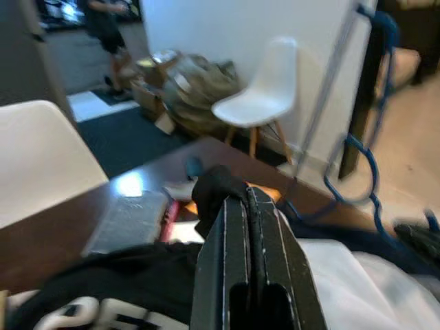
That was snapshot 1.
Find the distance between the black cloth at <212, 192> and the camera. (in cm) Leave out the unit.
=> 11.1
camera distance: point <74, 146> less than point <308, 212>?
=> no
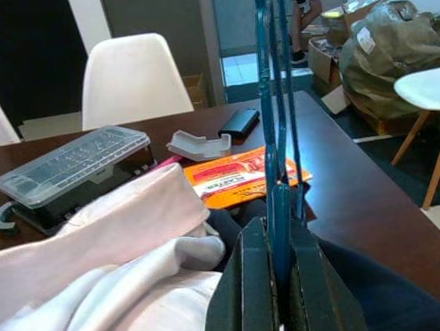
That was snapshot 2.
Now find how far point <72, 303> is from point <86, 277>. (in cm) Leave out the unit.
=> 2.5
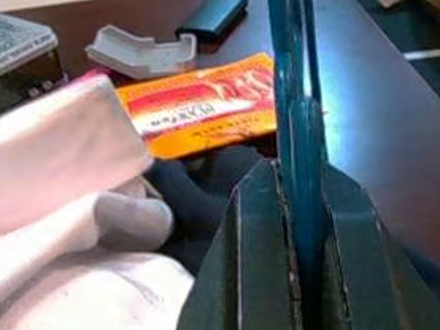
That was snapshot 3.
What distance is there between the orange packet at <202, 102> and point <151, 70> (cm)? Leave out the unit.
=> 9.2
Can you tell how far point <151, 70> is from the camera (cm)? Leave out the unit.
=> 50.5
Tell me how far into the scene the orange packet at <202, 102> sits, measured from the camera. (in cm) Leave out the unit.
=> 43.0
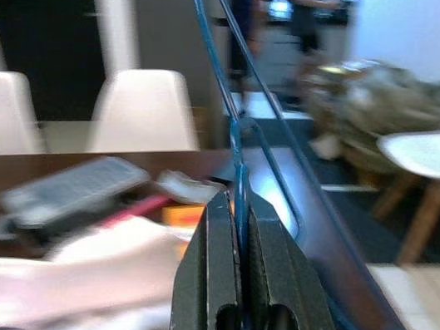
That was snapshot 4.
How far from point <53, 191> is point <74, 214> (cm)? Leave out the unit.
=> 6.5
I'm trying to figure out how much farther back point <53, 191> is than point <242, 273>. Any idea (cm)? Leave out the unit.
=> 34.5
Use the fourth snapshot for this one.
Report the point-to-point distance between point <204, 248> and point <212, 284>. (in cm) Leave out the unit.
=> 1.2
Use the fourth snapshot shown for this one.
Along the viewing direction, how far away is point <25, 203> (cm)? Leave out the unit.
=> 40.7
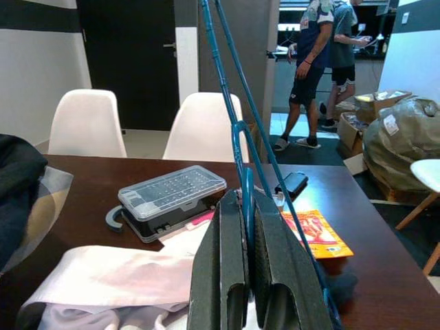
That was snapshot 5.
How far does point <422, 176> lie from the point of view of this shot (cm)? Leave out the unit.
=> 128.0
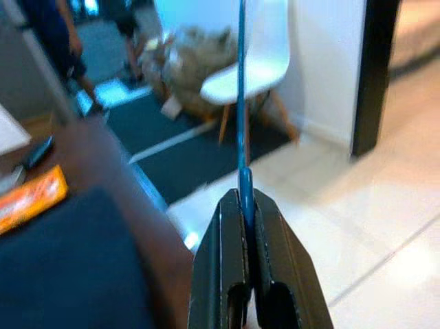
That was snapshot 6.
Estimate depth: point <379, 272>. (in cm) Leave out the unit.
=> 94.0
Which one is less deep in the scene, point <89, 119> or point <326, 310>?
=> point <326, 310>
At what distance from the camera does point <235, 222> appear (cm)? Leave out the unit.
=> 8.2
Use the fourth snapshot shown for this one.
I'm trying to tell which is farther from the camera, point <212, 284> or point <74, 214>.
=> point <74, 214>
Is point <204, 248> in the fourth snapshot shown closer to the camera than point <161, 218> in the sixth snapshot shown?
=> yes
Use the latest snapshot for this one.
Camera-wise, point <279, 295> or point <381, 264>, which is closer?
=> point <279, 295>
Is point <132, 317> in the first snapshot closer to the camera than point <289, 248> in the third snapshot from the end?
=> no
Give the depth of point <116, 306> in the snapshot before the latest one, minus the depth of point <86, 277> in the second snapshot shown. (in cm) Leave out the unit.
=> 5.3
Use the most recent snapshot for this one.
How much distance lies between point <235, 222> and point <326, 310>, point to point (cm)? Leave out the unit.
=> 3.1
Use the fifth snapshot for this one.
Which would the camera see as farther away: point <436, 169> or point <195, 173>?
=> point <436, 169>
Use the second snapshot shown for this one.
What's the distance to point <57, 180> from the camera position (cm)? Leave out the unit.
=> 42.4
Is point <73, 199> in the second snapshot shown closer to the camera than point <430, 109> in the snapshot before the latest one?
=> yes
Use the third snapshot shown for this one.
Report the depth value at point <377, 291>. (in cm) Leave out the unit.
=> 7.7
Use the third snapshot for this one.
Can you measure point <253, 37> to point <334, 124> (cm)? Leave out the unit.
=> 16.1
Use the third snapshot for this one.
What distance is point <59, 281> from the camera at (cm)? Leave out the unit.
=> 18.5
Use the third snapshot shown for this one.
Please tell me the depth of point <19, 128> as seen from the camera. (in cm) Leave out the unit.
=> 23.5
